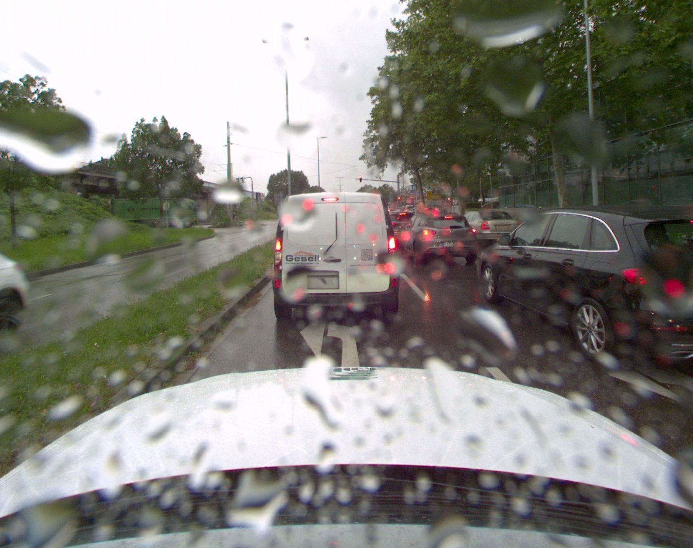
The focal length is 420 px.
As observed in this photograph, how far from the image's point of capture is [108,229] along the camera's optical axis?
94.4ft

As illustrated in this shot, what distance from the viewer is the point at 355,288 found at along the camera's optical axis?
567 centimetres

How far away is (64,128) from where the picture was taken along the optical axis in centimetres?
1759

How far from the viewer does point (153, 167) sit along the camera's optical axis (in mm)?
31227

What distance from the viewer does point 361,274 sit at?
5.63m

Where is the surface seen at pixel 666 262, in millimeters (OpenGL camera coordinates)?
(2780, 116, -3783)

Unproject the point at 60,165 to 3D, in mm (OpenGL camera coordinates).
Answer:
(-14156, 5268, -19983)

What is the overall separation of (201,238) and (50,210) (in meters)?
9.92

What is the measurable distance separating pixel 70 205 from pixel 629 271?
3593cm

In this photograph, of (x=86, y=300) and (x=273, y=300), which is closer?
(x=273, y=300)

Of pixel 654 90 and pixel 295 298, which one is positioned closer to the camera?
pixel 295 298

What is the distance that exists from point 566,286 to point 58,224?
1095 inches

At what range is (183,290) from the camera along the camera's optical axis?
7104 mm

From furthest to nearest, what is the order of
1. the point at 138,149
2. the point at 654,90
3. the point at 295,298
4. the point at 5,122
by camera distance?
the point at 138,149 → the point at 5,122 → the point at 654,90 → the point at 295,298

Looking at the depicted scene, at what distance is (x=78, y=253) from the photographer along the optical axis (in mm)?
17614

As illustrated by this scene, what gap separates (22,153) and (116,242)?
5937 millimetres

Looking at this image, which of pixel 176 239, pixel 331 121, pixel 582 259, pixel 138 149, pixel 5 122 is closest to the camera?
pixel 582 259

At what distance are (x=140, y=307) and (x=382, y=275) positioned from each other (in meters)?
3.22

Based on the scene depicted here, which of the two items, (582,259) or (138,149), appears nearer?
(582,259)

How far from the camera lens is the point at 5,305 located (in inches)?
232

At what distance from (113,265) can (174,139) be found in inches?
632

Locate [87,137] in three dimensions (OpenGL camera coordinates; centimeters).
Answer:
(-1204, 618, -1860)

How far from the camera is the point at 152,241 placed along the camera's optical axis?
899 inches
